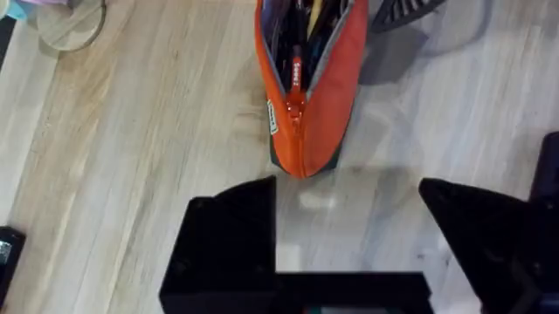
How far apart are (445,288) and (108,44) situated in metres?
0.511

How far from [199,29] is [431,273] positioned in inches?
15.74

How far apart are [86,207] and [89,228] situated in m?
0.029

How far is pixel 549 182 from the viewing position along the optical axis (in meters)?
0.322

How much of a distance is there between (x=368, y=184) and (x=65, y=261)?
15.56 inches

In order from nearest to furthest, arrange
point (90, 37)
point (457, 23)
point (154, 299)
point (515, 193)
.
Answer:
point (515, 193) < point (457, 23) < point (154, 299) < point (90, 37)

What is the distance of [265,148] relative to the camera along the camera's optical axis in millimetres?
383

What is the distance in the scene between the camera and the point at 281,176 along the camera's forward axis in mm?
377

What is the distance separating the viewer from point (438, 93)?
35.6cm

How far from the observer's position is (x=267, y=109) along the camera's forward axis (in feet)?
1.270

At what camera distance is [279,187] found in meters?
0.375

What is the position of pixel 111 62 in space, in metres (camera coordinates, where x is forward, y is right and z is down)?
(0.427, -0.222, -0.132)

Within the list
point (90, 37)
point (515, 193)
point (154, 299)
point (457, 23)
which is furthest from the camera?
point (90, 37)

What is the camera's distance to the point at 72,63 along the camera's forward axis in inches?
17.19

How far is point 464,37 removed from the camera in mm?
357

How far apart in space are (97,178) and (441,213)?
40.4 centimetres

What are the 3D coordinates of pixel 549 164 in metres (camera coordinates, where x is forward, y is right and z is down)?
(0.324, 0.278, 0.004)

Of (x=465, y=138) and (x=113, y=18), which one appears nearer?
(x=465, y=138)

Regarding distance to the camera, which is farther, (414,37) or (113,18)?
(113,18)

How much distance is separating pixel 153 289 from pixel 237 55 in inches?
12.11

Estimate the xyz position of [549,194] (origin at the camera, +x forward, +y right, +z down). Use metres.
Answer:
(0.321, 0.276, 0.034)

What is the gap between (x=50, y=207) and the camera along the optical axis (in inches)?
16.68

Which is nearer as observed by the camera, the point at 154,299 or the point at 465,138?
the point at 465,138
